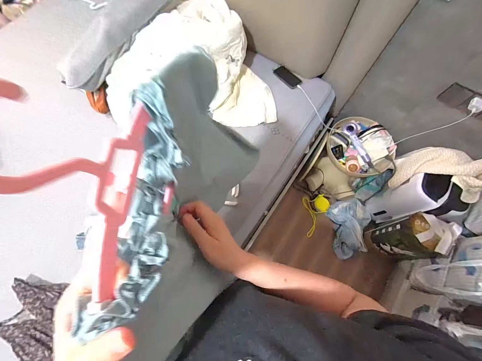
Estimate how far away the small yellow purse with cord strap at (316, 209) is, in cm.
147.7
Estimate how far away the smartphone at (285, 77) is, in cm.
114.3
